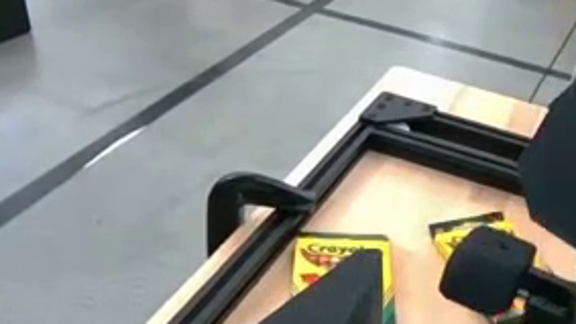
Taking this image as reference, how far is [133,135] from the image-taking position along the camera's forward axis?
86.35 inches

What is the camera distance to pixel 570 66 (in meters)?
2.732

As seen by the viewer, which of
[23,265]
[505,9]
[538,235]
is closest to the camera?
[538,235]

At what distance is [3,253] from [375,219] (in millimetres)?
1441

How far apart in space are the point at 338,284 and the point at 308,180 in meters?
0.463

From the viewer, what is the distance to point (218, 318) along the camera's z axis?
0.450m

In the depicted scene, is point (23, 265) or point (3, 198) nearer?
point (23, 265)

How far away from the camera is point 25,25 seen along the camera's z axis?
2.734 m

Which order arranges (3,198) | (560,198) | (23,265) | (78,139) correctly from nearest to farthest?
(560,198) < (23,265) < (3,198) < (78,139)

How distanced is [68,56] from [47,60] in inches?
2.78

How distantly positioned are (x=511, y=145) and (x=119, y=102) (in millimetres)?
1913

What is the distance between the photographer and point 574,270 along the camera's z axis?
49.0 centimetres

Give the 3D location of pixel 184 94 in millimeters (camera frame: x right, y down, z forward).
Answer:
(-347, -235, 2418)

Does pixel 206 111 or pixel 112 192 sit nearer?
pixel 112 192

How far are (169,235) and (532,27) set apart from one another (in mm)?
2092

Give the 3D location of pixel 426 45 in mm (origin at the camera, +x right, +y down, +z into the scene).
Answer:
(605, -508, 2829)

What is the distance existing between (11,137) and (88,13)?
92.4 centimetres

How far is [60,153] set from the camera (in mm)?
2113

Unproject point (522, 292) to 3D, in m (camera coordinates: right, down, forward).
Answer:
(0.123, 0.069, 0.331)

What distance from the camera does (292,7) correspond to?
308.8 cm

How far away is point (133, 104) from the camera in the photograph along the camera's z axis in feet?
7.689

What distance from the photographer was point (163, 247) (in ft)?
5.824

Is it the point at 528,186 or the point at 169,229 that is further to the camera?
the point at 169,229
